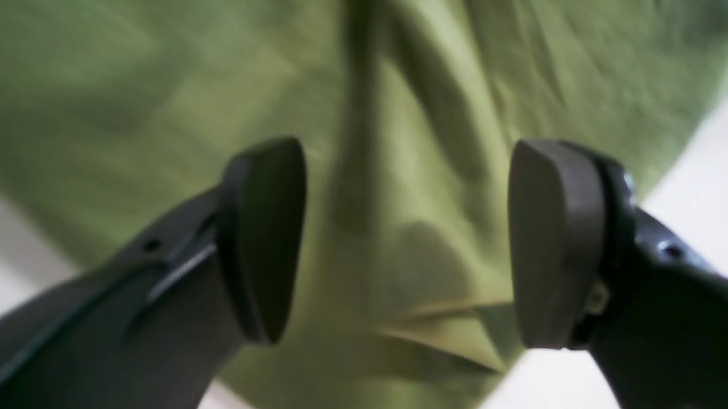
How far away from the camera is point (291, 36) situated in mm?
174

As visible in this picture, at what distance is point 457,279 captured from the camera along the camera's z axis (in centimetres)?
16.4

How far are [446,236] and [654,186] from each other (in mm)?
90

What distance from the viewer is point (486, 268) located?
0.168 meters

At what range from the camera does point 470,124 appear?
6.69 inches

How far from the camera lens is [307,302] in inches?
6.60

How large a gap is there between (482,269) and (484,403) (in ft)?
0.159

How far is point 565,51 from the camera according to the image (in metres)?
0.182

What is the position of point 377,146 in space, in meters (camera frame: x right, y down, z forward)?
(0.005, -0.020, 0.171)

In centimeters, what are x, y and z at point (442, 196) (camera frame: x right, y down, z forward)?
(2.8, -0.3, 17.0)

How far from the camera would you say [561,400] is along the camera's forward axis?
17.5cm

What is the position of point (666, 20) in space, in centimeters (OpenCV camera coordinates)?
(12.4, -7.5, 18.5)

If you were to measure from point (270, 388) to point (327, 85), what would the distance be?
105 millimetres

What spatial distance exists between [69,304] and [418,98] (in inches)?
5.19

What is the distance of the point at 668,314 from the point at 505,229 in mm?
103

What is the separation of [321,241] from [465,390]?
0.074 metres

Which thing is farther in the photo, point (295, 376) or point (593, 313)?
point (295, 376)

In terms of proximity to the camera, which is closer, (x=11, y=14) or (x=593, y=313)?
(x=593, y=313)

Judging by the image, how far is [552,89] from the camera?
18.0 centimetres

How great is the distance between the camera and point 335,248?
169 mm
